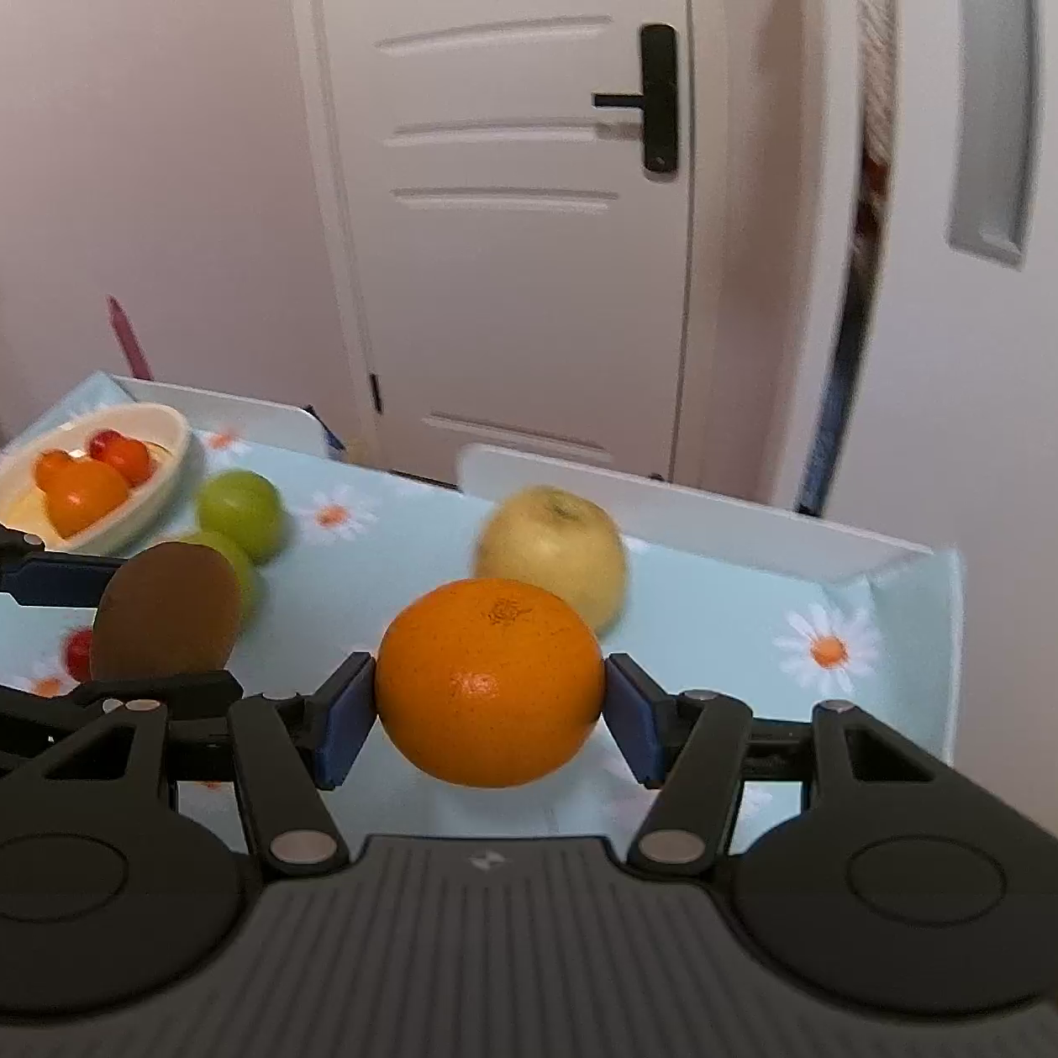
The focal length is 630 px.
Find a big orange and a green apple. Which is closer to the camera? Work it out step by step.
Big orange: at (487, 681), depth ≈ 11.8 cm
Green apple: at (240, 506), depth ≈ 32.4 cm
Comparison: 11.8 < 32.4
Answer: big orange
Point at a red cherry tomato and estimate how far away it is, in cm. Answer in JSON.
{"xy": [77, 658], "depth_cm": 26.8}
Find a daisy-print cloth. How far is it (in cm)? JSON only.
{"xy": [376, 540], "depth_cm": 35.5}
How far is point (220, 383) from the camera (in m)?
1.20
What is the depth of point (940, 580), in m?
0.22
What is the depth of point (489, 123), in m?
1.03
